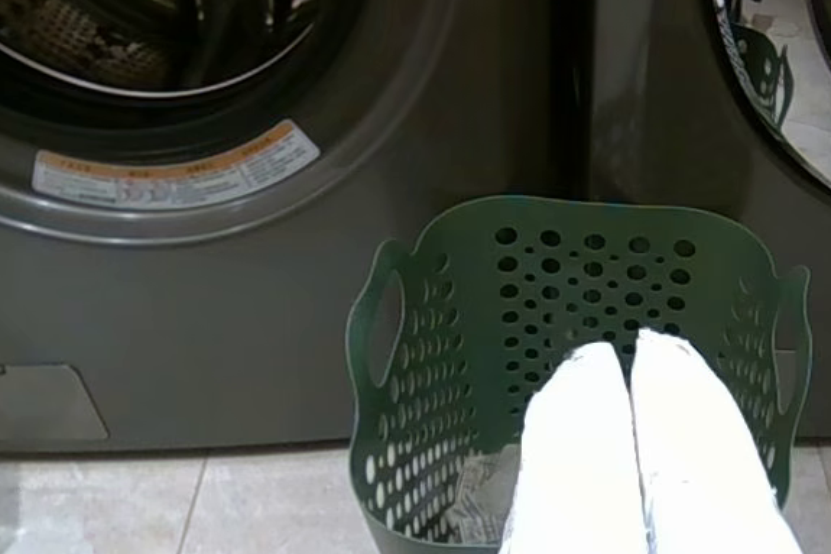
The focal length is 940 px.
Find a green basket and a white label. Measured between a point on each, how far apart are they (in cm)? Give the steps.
Green basket: pixel (536, 275), depth ≈ 89.7 cm
White label: pixel (151, 188), depth ≈ 83.0 cm
Difference in the image plane ≈ 34.7 cm
Depth difference = 89.7 - 83.0 = 6.7 cm
Total distance = √(difference in the image plane² + depth difference²) = √(34.7² + 6.7²) = 35.3 cm
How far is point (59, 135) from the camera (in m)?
0.810
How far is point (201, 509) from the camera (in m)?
1.001
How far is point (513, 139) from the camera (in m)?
0.821
